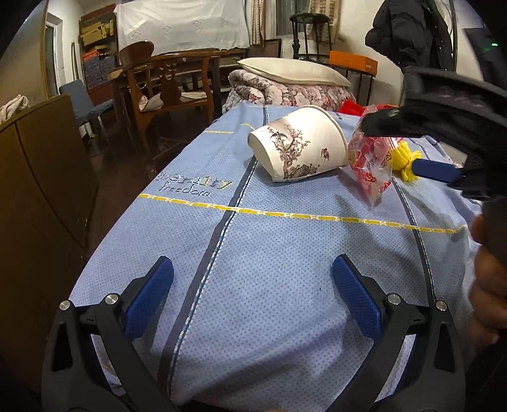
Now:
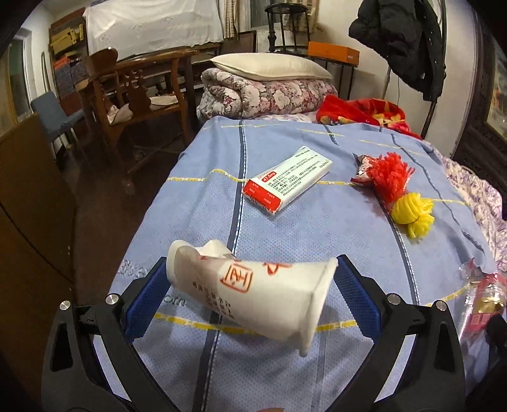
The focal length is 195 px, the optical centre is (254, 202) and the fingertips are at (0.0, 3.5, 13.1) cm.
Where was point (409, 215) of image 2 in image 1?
[400, 158]
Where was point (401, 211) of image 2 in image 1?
[393, 156]
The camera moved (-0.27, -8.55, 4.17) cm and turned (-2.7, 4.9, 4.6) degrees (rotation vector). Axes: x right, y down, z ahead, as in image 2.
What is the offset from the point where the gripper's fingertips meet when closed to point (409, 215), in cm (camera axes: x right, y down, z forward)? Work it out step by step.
In image 1: (400, 158)
Lens distortion: too large to triangulate
Depth: about 14.7 cm
Right of the camera: about 15.4 cm
Down from the camera: about 1.2 cm
Offset = (right, down, depth) - fingertips = (15.4, 1.2, 14.7) - (0.0, 3.5, 13.1) = (15.4, -2.3, 1.6) cm
Between the fingers? no
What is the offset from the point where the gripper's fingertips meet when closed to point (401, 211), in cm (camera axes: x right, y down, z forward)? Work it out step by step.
In image 1: (393, 156)
Lens distortion: too large to triangulate
Depth: about 15.5 cm
Right of the camera: about 14.8 cm
Down from the camera: about 0.9 cm
Offset = (right, down, depth) - fingertips = (14.8, 0.9, 15.5) - (0.0, 3.5, 13.1) = (14.8, -2.6, 2.4) cm
Between the fingers? no
